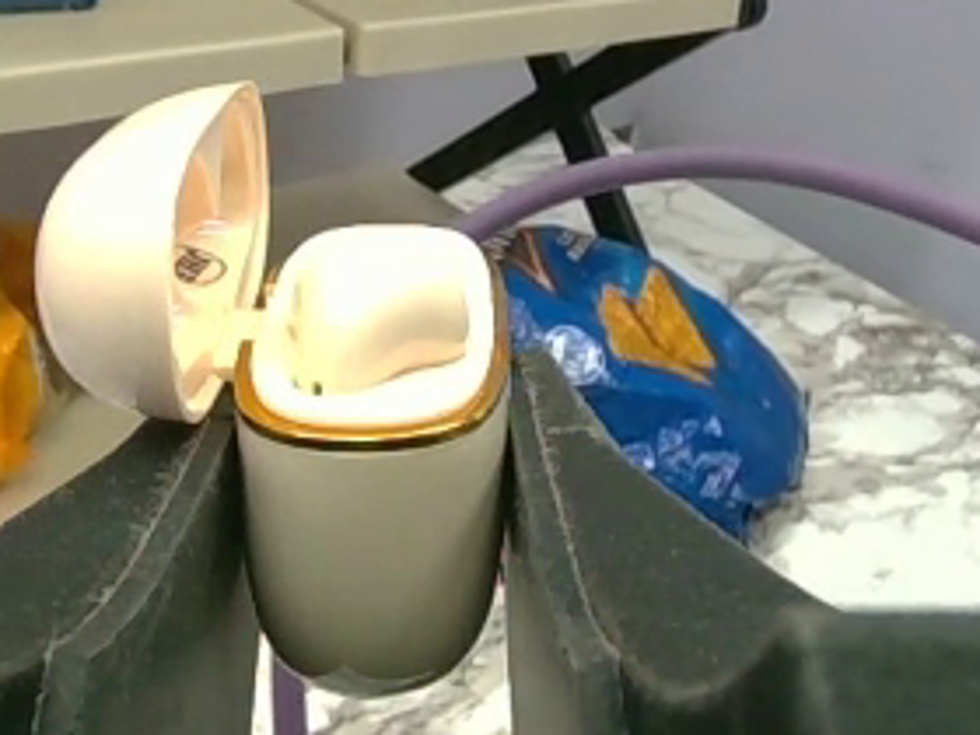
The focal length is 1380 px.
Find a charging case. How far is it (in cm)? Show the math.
Pixel: (362, 362)
Edge pixels: (127, 115), (489, 600)
Size in the image = sqrt((489 - 127)**2 + (600 - 115)**2) = 605 px
Physical size ~ 5.0 cm
Depth = focal length * physical size / size in the image = 1380 * 5.0 / 605 = 11.4 cm
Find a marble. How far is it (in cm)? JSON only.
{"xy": [964, 484], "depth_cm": 72.7}
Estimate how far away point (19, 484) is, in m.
0.576
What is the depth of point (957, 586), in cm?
65.0
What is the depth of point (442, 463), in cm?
10.5
